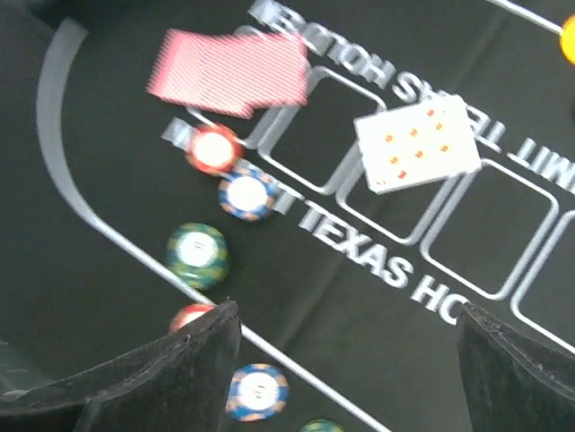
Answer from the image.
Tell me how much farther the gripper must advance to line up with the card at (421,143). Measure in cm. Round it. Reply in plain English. Projected onto the approach axis, the distance from the fingertips to the card at (421,143) comes to 22 centimetres.
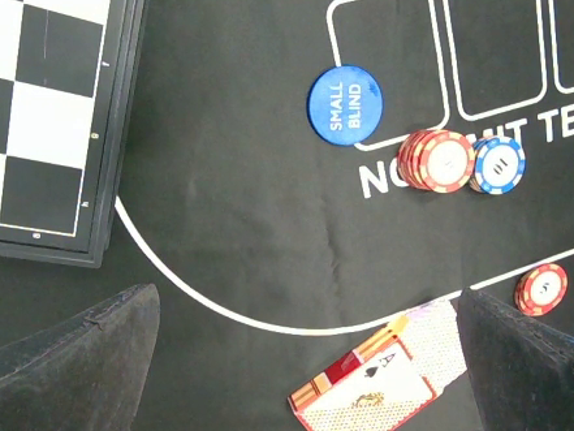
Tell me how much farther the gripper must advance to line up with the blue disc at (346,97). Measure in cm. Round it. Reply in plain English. Projected onto the approach axis, the distance from the fingertips to the blue disc at (346,97) comes to 19 centimetres.
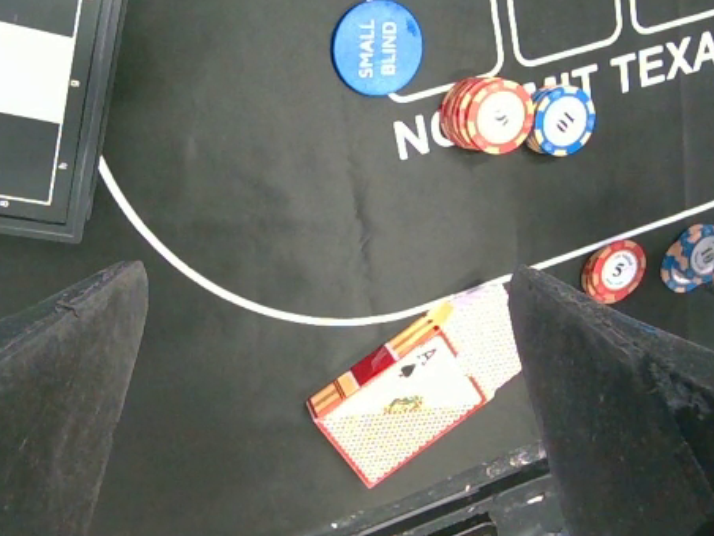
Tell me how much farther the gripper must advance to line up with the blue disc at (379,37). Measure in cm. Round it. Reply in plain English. Projected onto the approach axis, the distance from the fingertips to the blue disc at (379,37) comes to 19 centimetres.
